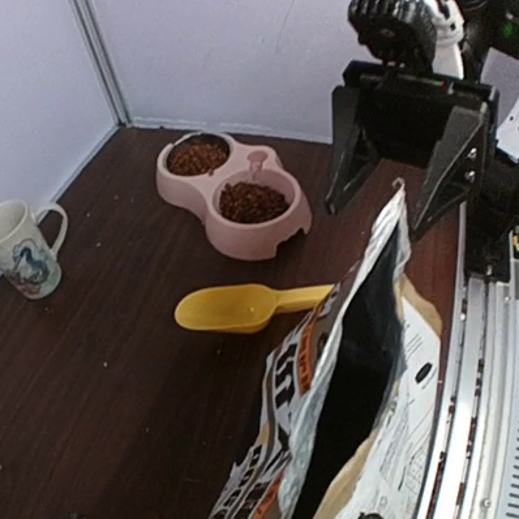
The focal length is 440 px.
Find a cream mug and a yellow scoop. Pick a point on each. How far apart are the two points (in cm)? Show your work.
Cream mug: at (8, 239), depth ~ 53.7 cm
Yellow scoop: at (226, 308), depth ~ 53.4 cm
Difference in the image plane ~ 30.6 cm
Depth difference = 53.7 - 53.4 = 0.3 cm
Total distance = sqrt(difference in the image plane**2 + depth difference**2) = sqrt(30.6**2 + 0.3**2) = 30.6 cm
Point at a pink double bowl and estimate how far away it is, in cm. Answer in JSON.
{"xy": [254, 164], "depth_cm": 67.9}
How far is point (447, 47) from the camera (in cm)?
21.8
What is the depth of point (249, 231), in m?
0.584
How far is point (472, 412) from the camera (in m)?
0.437
